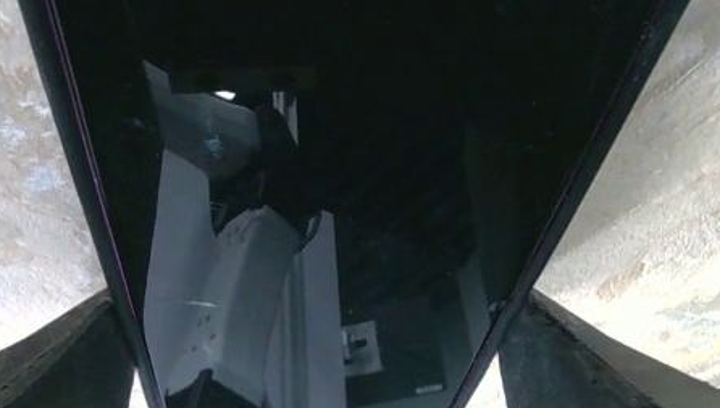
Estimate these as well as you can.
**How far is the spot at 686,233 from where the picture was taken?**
around 135 millimetres

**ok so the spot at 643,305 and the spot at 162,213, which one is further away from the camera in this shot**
the spot at 643,305

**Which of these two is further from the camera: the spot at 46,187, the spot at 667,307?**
the spot at 667,307

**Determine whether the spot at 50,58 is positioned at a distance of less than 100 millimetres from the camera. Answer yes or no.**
yes

